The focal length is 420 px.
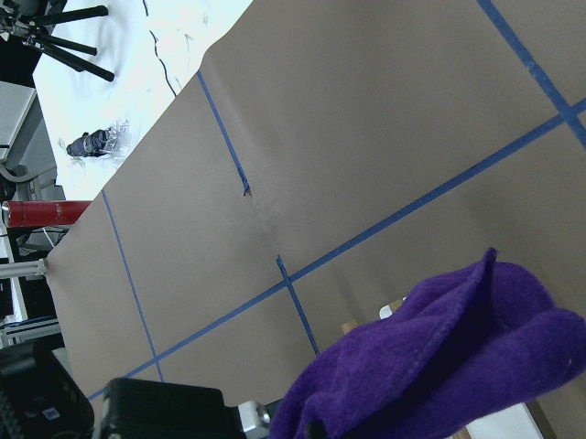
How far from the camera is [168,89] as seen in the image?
94.5 cm

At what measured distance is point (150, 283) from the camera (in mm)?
861

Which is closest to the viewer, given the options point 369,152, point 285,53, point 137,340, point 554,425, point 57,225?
point 554,425

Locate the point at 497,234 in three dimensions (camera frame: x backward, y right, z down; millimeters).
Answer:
(-445, 214, 17)

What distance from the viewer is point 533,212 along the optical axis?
16.65 inches

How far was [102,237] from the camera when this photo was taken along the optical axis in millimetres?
977

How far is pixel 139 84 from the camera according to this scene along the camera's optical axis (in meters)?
1.014

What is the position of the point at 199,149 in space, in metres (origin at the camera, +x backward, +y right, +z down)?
(-0.745, -0.167, -0.121)

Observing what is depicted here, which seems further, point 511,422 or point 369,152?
point 369,152

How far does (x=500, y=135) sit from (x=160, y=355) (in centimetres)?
73.0

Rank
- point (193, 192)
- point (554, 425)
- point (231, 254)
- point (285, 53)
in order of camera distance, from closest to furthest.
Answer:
point (554, 425) < point (285, 53) < point (231, 254) < point (193, 192)

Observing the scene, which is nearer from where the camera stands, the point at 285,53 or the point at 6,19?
the point at 285,53

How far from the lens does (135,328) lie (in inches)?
35.64

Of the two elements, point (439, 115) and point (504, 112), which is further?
point (439, 115)

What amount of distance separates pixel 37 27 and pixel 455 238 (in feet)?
3.748

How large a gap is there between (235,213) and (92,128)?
0.701 metres

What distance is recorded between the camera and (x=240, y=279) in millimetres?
696

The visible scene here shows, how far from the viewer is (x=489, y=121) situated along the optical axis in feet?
1.459

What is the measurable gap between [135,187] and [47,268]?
520 mm

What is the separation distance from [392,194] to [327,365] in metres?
0.358

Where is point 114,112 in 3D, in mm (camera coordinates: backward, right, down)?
(-1091, -462, -271)

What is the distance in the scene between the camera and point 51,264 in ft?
3.814

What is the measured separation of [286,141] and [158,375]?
56.0 centimetres
